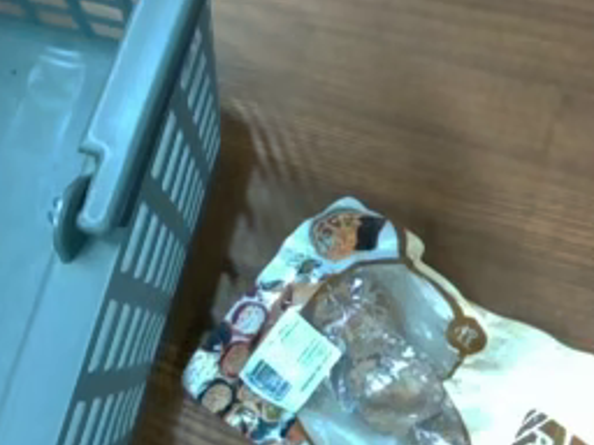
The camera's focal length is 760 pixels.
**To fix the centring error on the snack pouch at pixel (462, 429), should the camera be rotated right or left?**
right

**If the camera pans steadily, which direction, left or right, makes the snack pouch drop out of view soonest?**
left

